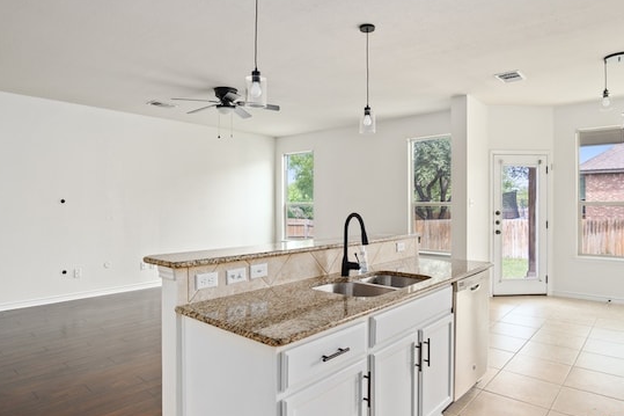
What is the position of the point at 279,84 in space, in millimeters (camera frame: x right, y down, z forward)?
(-361, -1398, 4483)

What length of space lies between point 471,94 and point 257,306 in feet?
13.8

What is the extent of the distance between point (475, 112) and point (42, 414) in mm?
5233

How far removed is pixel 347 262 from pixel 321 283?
9.8 inches

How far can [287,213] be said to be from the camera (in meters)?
8.24

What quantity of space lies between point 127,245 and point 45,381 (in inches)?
127

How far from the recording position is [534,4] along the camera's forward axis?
2563 millimetres

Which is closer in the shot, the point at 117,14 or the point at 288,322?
the point at 288,322

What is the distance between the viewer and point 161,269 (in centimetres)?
188

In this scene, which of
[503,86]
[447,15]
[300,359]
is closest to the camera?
[300,359]

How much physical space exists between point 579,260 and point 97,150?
687 cm

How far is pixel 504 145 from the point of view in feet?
17.9

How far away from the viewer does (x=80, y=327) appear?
433cm

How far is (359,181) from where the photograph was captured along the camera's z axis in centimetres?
694

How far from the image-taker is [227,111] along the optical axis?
4.51 meters

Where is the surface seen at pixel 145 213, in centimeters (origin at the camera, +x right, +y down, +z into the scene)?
(-258, 9, 629)

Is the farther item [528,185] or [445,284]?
[528,185]

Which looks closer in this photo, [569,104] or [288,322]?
[288,322]

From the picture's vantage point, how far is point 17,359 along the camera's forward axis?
3468 mm

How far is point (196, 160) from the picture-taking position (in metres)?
6.90

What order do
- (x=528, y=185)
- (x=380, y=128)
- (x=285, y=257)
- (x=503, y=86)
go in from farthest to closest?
(x=380, y=128) > (x=528, y=185) > (x=503, y=86) > (x=285, y=257)

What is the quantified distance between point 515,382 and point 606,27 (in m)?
2.74

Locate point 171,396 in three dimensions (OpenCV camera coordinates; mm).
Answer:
(-635, 859, 1843)
